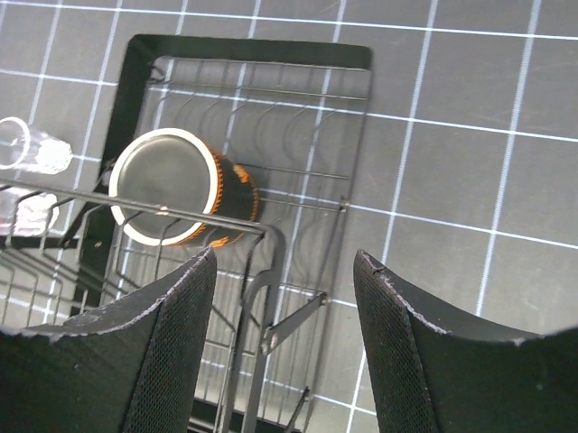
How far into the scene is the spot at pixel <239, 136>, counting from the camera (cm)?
Around 43.7 cm.

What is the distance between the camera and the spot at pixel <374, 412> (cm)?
It's about 37.9 cm away.

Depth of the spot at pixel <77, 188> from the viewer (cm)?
Somewhere near 48.3 cm.

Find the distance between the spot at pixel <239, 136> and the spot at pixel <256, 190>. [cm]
About 7.2 cm, straight-line.

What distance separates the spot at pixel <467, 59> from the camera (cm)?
It's about 38.8 cm away.

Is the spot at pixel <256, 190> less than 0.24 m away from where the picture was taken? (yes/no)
no

